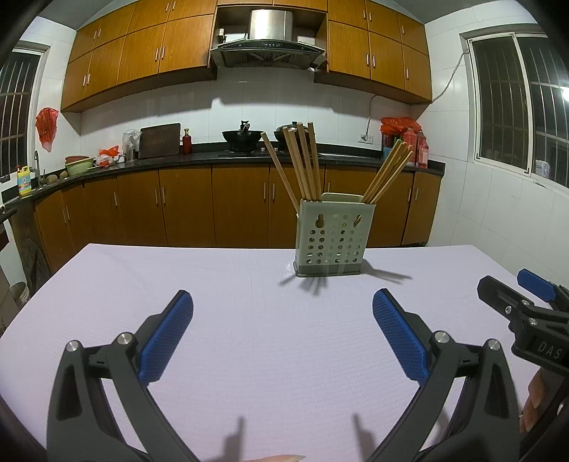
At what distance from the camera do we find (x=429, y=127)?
5.314 feet

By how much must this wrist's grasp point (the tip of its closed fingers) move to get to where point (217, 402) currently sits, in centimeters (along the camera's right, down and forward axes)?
(-6.8, 14.2, 3.6)

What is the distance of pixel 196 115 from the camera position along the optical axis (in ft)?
5.39

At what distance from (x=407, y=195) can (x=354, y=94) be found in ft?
3.61

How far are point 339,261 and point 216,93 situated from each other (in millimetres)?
1891

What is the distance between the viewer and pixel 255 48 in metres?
1.15

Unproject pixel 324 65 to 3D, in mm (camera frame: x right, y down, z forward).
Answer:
(328, -1341, 1369)

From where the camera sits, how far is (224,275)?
389mm

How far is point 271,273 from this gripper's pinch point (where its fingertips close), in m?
0.28

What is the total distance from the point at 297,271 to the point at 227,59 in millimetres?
1788

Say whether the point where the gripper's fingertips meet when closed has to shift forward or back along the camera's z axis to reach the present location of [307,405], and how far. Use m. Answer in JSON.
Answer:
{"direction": "forward", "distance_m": 0.041}

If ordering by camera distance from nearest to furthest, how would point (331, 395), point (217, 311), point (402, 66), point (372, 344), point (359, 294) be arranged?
1. point (331, 395)
2. point (372, 344)
3. point (217, 311)
4. point (359, 294)
5. point (402, 66)

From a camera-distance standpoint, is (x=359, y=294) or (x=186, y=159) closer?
(x=359, y=294)

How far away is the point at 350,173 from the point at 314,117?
29.02 inches

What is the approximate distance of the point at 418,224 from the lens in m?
1.72

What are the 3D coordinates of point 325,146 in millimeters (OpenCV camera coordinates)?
(393, -797, 1912)

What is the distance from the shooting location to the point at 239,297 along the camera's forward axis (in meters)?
0.34

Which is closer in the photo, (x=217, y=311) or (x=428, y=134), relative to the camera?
(x=217, y=311)

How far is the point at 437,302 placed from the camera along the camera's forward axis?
12.53 inches

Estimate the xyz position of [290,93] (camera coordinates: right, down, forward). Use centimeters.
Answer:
(6.4, -124.7, 168.3)

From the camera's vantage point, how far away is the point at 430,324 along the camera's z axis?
0.27 meters

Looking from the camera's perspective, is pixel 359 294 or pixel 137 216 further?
pixel 137 216

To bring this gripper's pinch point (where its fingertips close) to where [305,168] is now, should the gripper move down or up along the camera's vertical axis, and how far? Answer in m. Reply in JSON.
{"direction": "up", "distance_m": 0.126}

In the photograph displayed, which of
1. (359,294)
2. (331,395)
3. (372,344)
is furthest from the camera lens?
(359,294)

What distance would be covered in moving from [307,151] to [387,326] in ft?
0.79

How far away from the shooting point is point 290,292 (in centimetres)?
35.6

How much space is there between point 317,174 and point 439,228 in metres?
1.94
